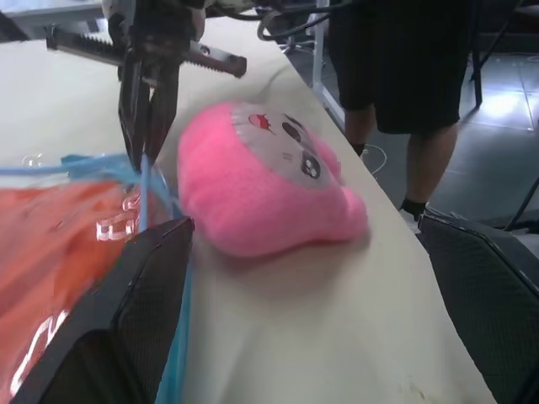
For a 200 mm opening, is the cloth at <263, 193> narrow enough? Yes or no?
Yes
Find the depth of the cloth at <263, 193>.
144 mm
